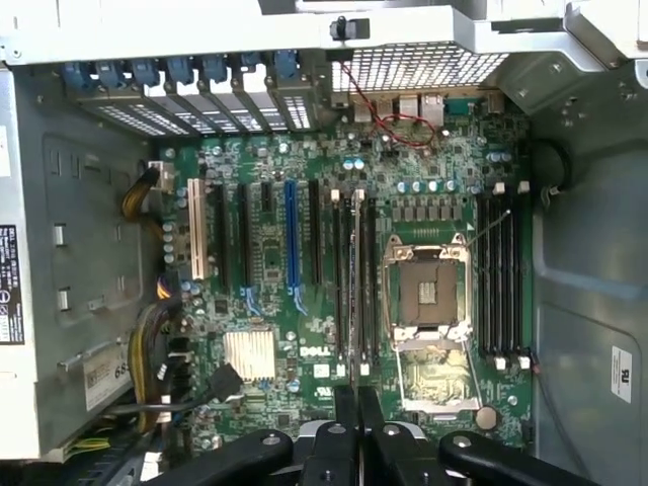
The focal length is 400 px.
What's the additional depth of pixel (152, 415) compared with pixel (452, 60)?
1: 40mm
2: 66mm
3: 24mm
4: 14mm
1
What's the additional depth of pixel (91, 243) compared with pixel (489, 450)?
1: 174mm
2: 114mm
1
What's the additional depth of pixel (554, 224) compared with pixel (569, 64)?
1: 310mm
2: 105mm
3: 181mm
4: 61mm
2
